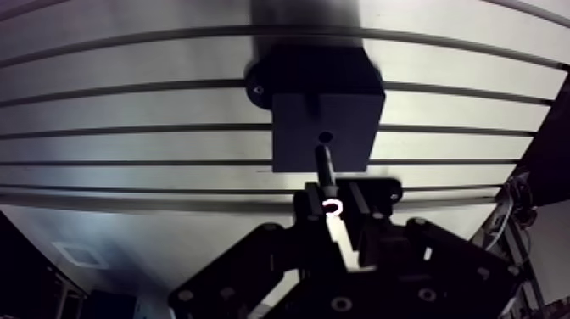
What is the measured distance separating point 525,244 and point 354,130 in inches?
85.77

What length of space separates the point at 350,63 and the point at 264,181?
18.3 centimetres

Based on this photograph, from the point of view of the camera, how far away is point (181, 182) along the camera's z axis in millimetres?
370

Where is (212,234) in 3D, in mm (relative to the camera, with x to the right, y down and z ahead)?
(-83, 98, 435)

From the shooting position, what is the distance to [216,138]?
0.321 metres

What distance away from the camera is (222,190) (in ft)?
1.266

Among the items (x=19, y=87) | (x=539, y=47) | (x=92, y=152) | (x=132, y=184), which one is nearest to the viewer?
(x=539, y=47)

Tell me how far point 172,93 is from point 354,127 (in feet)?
0.535

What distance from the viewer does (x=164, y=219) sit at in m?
0.406

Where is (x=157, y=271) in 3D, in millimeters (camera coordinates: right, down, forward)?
(-206, 195, 534)

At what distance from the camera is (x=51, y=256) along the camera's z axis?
522 millimetres

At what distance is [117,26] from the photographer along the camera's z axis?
227mm

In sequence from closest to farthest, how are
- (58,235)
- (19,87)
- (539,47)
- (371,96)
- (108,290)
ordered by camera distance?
(371,96) → (539,47) → (19,87) → (58,235) → (108,290)

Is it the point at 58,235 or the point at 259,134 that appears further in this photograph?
the point at 58,235

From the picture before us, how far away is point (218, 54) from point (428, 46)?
17.7 centimetres

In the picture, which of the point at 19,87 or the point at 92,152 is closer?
the point at 19,87

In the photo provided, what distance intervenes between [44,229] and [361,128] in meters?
0.517

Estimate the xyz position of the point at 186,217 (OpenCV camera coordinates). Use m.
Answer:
(-0.110, 0.070, 0.401)

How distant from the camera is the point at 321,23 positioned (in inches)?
9.10

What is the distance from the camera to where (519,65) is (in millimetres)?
243

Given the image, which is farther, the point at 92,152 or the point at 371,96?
the point at 92,152

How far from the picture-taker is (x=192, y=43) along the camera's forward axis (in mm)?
243

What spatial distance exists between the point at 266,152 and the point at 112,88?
0.551 feet
